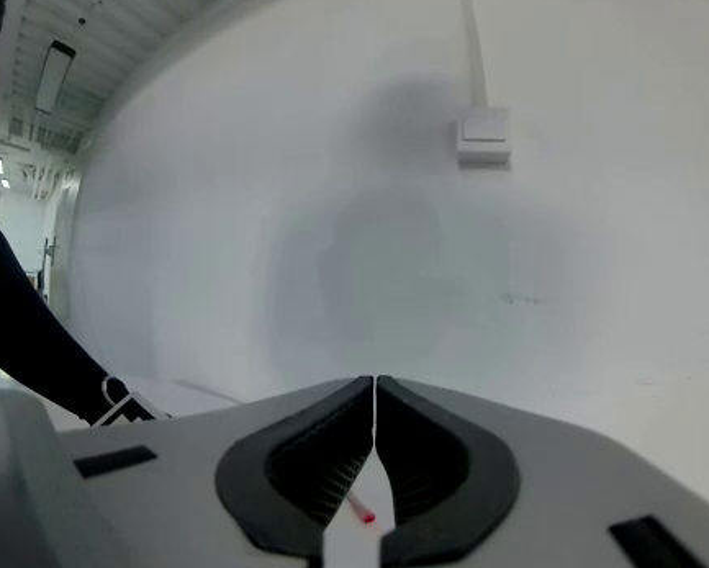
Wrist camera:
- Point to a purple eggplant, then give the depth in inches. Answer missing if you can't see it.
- missing
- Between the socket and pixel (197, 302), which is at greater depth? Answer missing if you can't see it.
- Pixel (197, 302).
